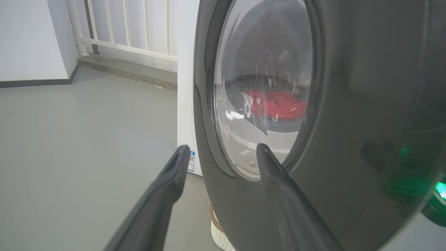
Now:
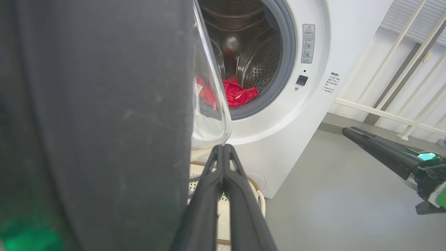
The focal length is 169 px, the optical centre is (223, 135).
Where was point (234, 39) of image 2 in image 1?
[286, 53]
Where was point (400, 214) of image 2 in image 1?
out of view
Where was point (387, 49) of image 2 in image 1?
out of view
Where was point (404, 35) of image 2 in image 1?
out of view
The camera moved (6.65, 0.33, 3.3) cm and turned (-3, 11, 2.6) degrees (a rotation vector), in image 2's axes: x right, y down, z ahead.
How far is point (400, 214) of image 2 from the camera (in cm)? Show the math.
Match in image 1: out of view, so can't triangulate
Estimated depth ≈ 77.3 cm
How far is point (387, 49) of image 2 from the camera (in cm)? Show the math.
Match in image 1: out of view, so can't triangulate
Estimated depth ≈ 106.7 cm
